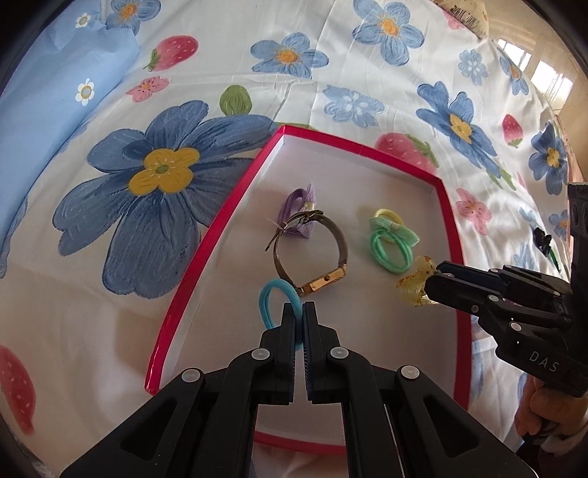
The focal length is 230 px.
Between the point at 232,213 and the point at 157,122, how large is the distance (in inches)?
8.42

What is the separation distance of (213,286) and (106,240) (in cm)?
12.0

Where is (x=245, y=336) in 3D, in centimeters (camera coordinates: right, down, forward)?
(-3.5, 5.7, 14.3)

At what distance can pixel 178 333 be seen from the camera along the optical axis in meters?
0.126

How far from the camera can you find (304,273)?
175 mm

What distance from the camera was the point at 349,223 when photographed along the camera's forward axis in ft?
0.684

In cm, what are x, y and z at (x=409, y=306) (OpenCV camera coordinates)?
(9.4, 4.6, 17.1)

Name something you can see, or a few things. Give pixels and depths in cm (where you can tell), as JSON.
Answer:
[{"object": "gold watch", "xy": [323, 283], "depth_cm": 14.9}, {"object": "purple bow tie", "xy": [296, 210]}, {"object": "blue hair tie", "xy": [276, 294]}]

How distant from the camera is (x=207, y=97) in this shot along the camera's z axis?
26.6 centimetres

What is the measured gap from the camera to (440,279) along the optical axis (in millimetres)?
125

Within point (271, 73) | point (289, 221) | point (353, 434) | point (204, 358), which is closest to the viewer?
point (353, 434)

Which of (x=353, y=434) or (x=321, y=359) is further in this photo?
(x=321, y=359)

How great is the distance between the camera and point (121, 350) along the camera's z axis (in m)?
0.108

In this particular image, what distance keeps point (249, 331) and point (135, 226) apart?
0.459ft

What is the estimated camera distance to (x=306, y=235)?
18.8 centimetres

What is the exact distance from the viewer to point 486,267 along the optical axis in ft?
0.694

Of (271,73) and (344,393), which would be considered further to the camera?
(271,73)

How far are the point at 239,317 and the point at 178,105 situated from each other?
0.316 metres
